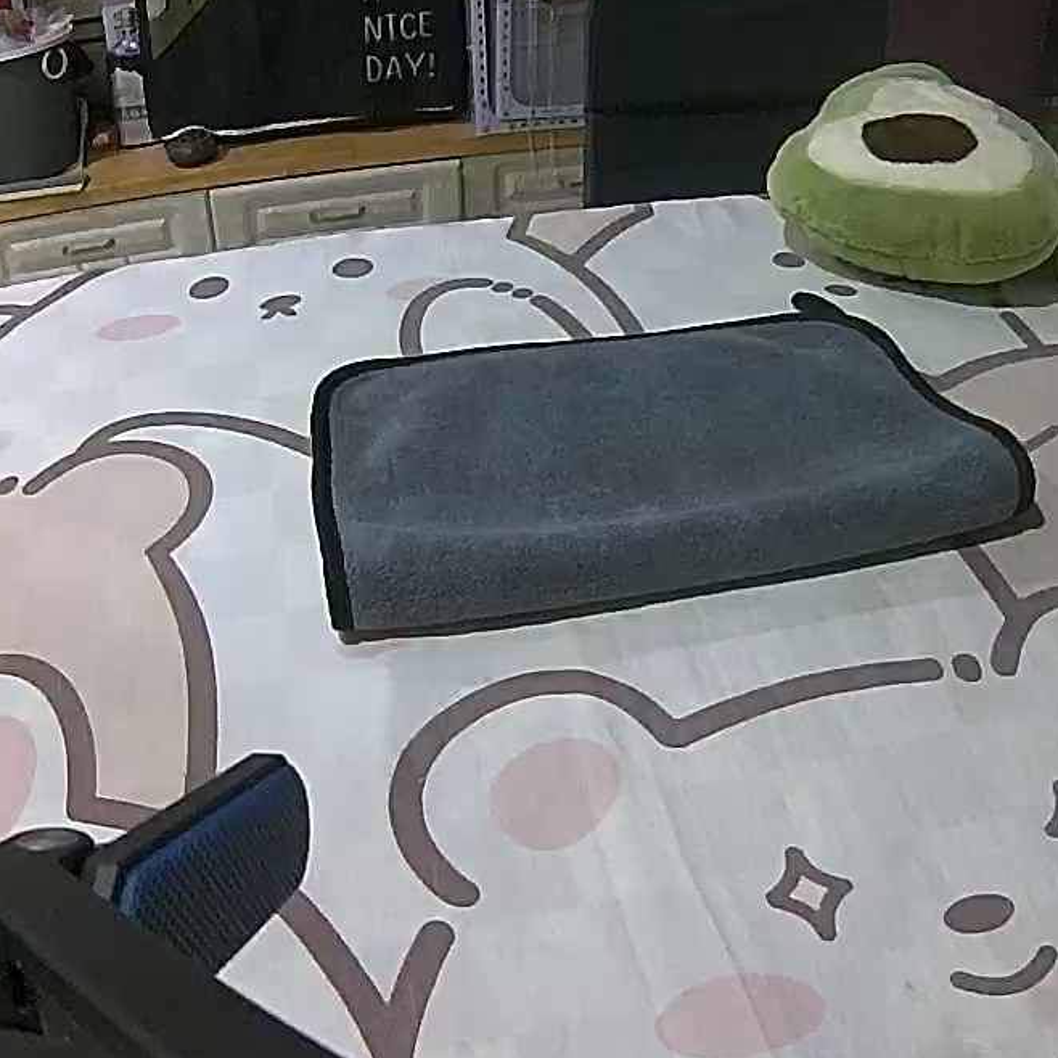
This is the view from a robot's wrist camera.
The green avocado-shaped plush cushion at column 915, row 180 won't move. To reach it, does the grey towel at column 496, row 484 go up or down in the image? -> up
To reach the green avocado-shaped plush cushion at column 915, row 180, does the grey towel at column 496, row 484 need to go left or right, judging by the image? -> right
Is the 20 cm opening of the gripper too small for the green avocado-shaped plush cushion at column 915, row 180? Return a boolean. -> false
